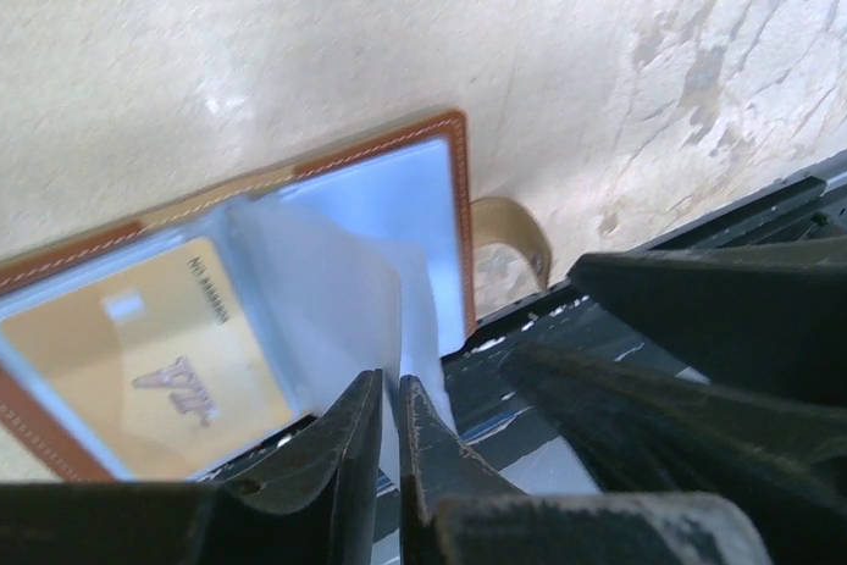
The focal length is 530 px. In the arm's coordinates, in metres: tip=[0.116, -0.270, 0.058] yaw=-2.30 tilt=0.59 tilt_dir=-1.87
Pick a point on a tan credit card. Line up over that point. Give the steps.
Tan credit card: pixel (142, 348)
Going straight down, the gripper lands at: (368, 356)
Error right in the image ≈ -0.057 m
Error up in the image ≈ 0.005 m
Image right, in the arm's axes = (cos(yaw), sin(yaw)) = (cos(-2.30), sin(-2.30)) = (-0.666, -0.746)
Image up, in the arm's axes = (-sin(yaw), cos(yaw)) = (0.746, -0.666)
Move = error right × image right + error up × image up = -0.057 × (-0.666, -0.746) + 0.005 × (0.746, -0.666) = (0.042, 0.039) m
Goal = tip + move = (0.116, -0.270) + (0.042, 0.039) = (0.158, -0.231) m
Length of the move = √(0.042² + 0.039²) = 0.057 m
Lined up before the move (within 0.02 m)? 0.057 ≥ 0.02, so no
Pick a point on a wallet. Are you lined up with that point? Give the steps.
Wallet: pixel (55, 330)
Going straight down, the gripper lands at: (368, 356)
Error right in the image ≈ -0.075 m
Error up in the image ≈ 0.019 m
Image right, in the arm's axes = (cos(yaw), sin(yaw)) = (cos(-2.30), sin(-2.30)) = (-0.666, -0.746)
Image up, in the arm's axes = (-sin(yaw), cos(yaw)) = (0.746, -0.666)
Move = error right × image right + error up × image up = -0.075 × (-0.666, -0.746) + 0.019 × (0.746, -0.666) = (0.064, 0.043) m
Goal = tip + move = (0.116, -0.270) + (0.064, 0.043) = (0.180, -0.227) m
Length of the move = √(0.064² + 0.043²) = 0.077 m
Lined up (within 0.02 m)? 0.077 ≥ 0.02, so no
